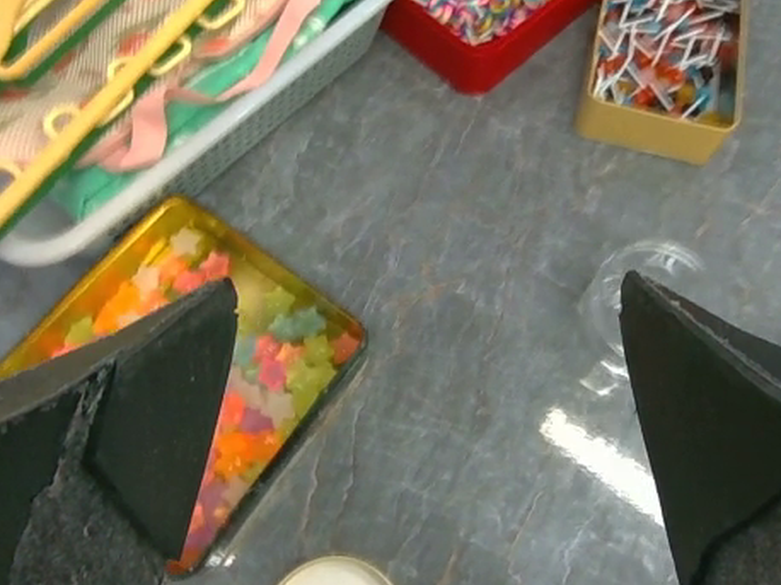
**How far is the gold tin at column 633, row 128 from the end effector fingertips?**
0.411 meters

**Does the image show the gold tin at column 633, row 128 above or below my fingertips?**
above

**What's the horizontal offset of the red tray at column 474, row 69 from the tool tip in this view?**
right by 0.035 meters

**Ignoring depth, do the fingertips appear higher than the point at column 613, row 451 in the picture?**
yes

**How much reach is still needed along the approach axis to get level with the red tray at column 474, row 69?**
0.340 meters

